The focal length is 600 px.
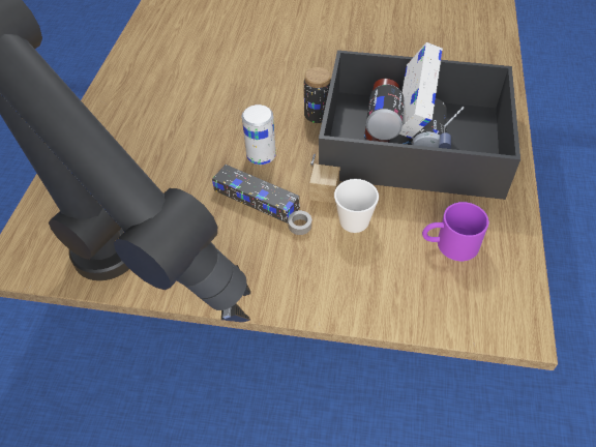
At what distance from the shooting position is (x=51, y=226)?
107.6 centimetres

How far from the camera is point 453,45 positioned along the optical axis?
1592 millimetres

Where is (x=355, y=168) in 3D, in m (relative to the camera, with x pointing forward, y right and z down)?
(1.253, 0.121, -0.117)

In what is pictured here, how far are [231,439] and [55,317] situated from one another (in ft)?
2.225

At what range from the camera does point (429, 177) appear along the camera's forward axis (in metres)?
1.237

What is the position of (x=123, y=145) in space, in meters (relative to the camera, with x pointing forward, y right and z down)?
(1.373, -0.397, -0.179)

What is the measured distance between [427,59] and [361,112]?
23.0cm

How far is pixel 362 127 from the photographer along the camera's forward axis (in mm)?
1391

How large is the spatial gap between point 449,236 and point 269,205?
0.360 metres

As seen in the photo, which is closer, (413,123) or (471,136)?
(413,123)

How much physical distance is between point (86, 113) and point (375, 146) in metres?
0.580

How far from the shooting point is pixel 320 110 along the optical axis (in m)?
1.370

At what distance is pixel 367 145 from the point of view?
1.196 metres

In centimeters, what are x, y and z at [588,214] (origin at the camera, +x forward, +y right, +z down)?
(205.7, 101.4, -3.1)

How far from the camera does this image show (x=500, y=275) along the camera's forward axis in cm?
113.3

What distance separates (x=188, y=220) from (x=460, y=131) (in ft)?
2.621

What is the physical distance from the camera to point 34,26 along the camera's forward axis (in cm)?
83.1

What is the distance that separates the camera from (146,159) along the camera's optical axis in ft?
4.407

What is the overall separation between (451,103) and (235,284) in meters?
0.804
